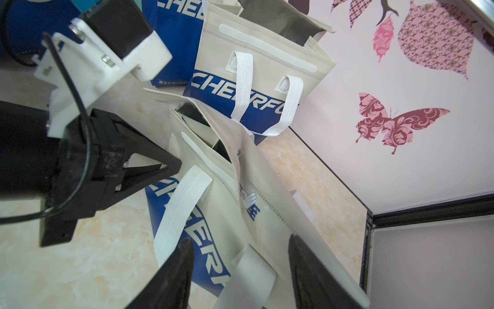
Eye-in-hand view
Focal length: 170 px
claw alignment to the white handle @ (253,270) ... 0.8 cm right / 3.7 cm down
remaining stroke from the gripper tips to the white handle @ (253,270) ... 1.0 cm
